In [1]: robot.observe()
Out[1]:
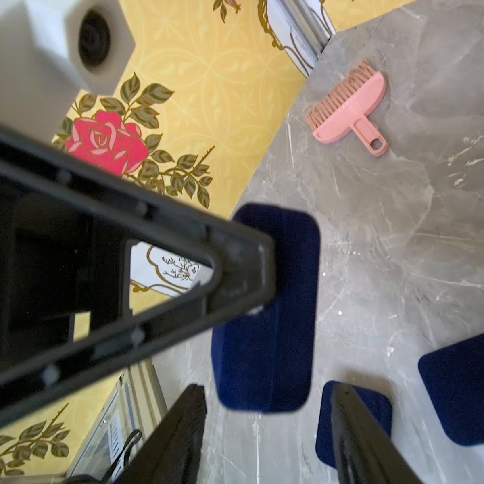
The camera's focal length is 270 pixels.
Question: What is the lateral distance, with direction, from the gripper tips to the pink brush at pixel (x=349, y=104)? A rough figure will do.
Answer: 13 cm right

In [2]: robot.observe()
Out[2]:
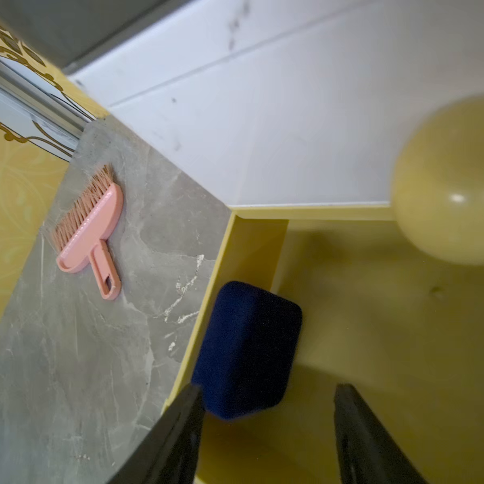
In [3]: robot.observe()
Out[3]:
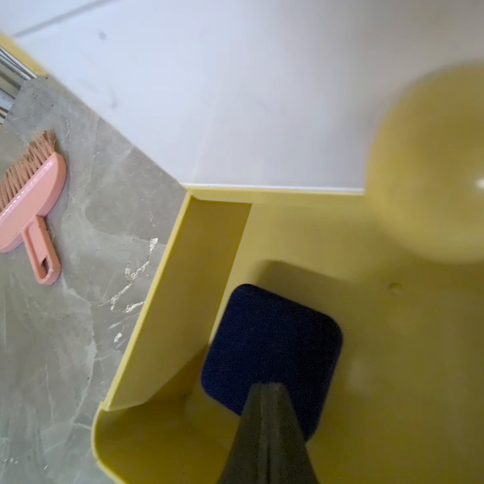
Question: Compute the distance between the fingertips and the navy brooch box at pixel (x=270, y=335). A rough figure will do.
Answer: 3 cm

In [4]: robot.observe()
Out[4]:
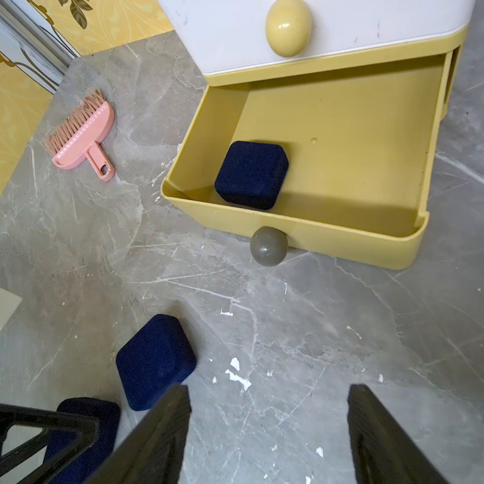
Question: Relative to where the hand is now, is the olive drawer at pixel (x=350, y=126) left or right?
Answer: right

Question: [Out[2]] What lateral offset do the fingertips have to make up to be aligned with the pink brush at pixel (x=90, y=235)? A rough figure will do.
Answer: 22 cm left

